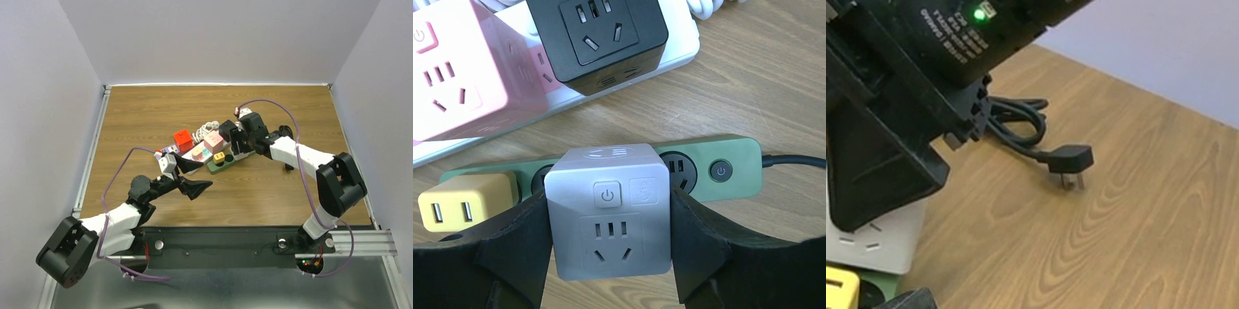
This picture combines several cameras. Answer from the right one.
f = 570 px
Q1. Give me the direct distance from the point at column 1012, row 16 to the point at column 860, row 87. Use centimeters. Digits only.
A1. 7.4

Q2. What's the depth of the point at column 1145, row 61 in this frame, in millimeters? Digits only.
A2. 791

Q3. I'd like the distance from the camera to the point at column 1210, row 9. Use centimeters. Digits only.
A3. 72.7

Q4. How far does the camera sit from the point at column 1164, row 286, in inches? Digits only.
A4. 17.5

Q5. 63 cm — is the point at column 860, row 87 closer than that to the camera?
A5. yes

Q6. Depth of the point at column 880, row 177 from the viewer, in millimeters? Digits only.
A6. 301

